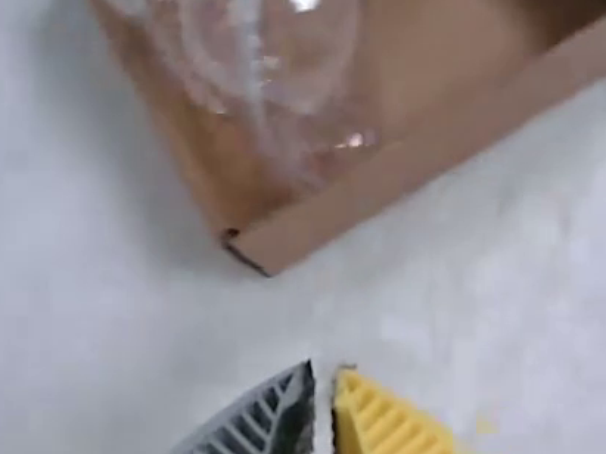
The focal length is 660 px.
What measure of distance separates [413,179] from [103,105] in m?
0.12

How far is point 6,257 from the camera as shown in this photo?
24.6 centimetres

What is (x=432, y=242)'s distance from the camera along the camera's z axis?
0.22 meters

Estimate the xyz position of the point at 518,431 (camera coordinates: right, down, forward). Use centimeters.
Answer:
(6.5, 6.2, 19.5)

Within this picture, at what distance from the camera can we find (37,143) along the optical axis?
259 mm

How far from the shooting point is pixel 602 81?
223 millimetres

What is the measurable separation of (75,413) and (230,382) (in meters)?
0.05

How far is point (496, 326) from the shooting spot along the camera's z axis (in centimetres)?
20.6

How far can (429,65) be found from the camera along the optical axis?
236 millimetres

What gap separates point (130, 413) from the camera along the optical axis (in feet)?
0.72

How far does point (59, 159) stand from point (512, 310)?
170 millimetres

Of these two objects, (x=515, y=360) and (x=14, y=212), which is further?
(x=14, y=212)

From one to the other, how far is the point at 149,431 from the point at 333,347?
2.58 inches

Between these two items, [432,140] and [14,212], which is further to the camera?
[14,212]

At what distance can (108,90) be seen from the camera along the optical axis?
0.853 ft

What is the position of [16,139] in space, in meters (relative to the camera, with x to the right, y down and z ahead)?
(-0.106, -0.032, 0.261)

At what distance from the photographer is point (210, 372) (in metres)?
0.22

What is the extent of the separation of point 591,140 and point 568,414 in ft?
0.30

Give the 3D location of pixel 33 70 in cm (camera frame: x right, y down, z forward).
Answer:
(-10.2, -5.9, 26.9)
